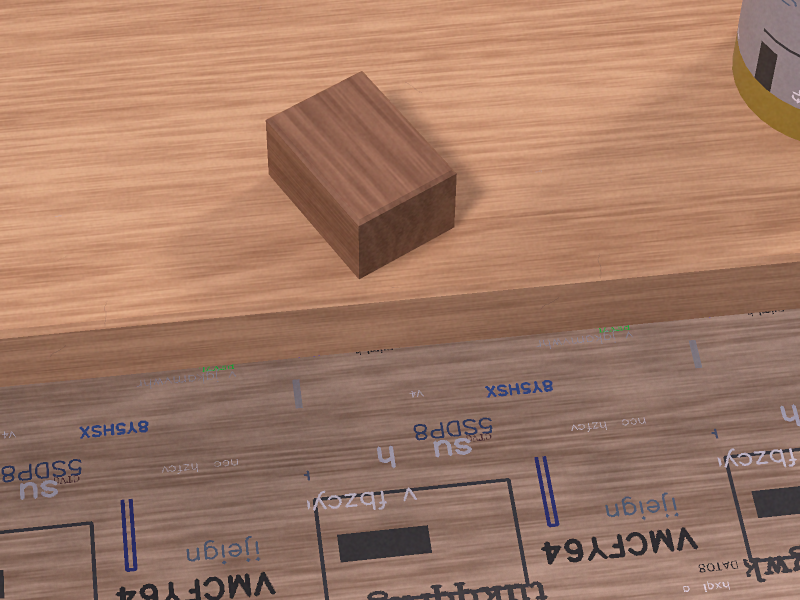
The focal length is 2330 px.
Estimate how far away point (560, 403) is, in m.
1.777
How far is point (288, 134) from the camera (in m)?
0.738
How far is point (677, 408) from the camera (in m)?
1.775
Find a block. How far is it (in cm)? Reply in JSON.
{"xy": [361, 174], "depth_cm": 72.8}
